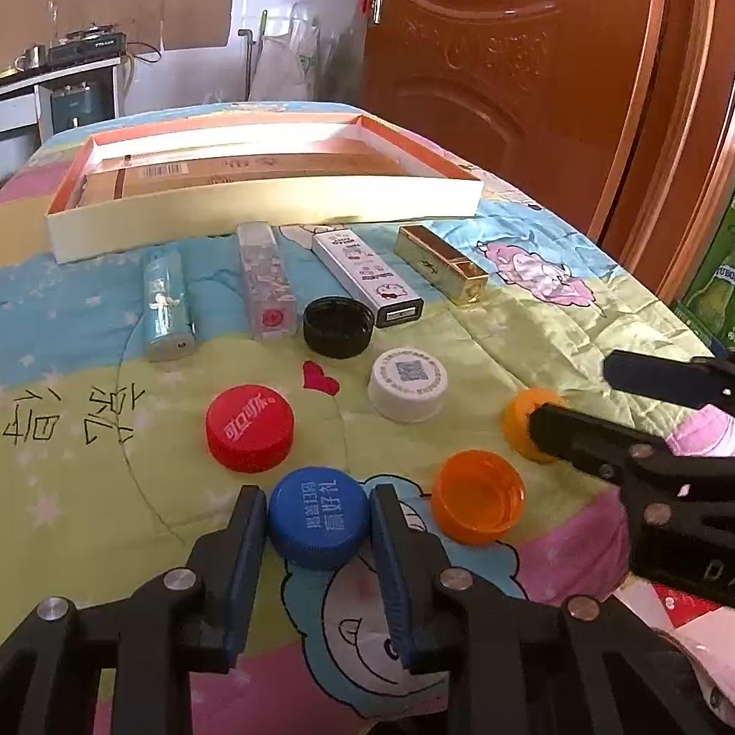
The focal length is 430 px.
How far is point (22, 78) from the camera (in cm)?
99.6
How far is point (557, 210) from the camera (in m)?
0.603
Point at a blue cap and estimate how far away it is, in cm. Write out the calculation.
Location: (317, 508)
Edge pixels: (319, 467), (319, 569)
Size in pixels = 569 − 467 = 102 px
Real size ≈ 2.9 cm
Distance = focal length × real size / size in pixels = 430 × 2.9 / 102 = 12.2 cm
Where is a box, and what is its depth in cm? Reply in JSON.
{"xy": [356, 266], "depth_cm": 21.1}
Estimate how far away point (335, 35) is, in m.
1.399
